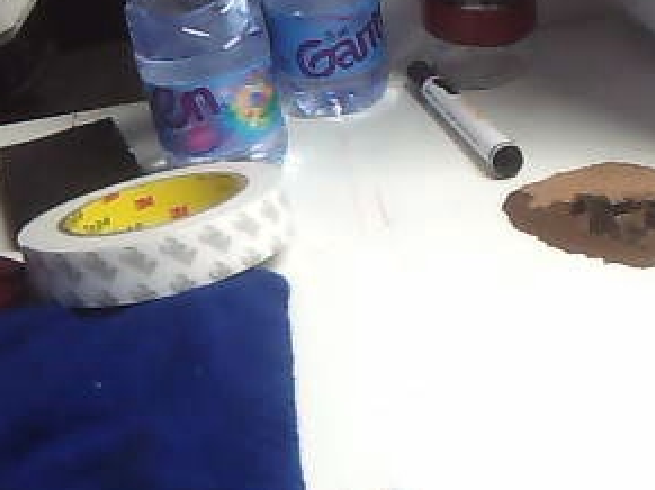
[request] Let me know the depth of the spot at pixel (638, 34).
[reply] 629 millimetres
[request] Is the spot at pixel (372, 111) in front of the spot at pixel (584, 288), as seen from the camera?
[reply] No
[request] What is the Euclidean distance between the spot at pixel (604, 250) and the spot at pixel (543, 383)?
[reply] 90 millimetres
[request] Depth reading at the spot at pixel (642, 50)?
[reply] 606 millimetres
